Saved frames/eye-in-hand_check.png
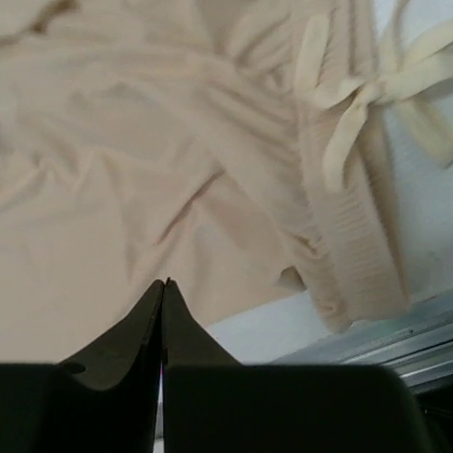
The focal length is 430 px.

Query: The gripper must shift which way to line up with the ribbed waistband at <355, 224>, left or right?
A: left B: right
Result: B
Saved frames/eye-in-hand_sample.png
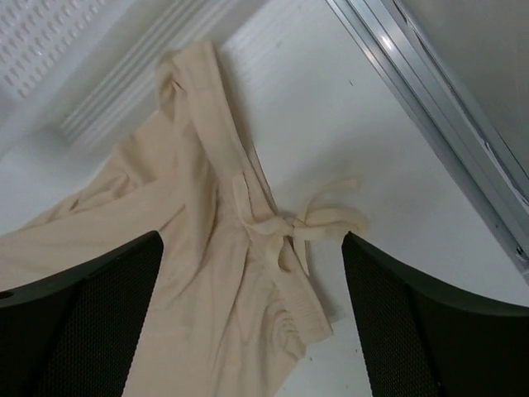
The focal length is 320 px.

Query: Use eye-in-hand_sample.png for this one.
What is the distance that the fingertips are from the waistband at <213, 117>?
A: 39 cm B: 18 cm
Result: B
